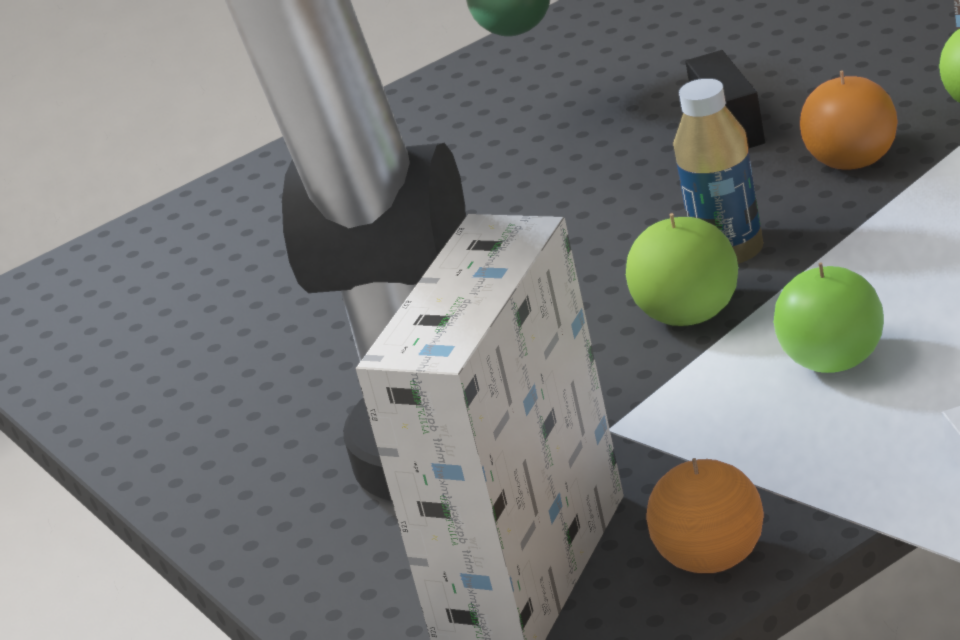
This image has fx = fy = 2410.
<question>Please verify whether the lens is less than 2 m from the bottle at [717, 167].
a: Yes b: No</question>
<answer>a: Yes</answer>
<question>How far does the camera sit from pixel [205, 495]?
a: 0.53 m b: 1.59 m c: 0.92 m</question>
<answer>b: 1.59 m</answer>
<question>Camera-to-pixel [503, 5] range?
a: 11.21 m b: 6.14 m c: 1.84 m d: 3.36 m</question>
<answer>c: 1.84 m</answer>
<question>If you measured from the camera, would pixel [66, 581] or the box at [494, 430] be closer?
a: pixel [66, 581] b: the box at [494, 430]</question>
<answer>b: the box at [494, 430]</answer>
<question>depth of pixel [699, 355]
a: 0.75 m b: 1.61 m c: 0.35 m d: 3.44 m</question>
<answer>b: 1.61 m</answer>
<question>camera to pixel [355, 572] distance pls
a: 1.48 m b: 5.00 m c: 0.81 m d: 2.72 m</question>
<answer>a: 1.48 m</answer>
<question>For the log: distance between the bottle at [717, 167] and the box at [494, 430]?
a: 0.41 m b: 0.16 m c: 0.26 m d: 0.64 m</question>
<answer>a: 0.41 m</answer>
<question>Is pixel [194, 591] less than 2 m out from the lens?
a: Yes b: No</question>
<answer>a: Yes</answer>
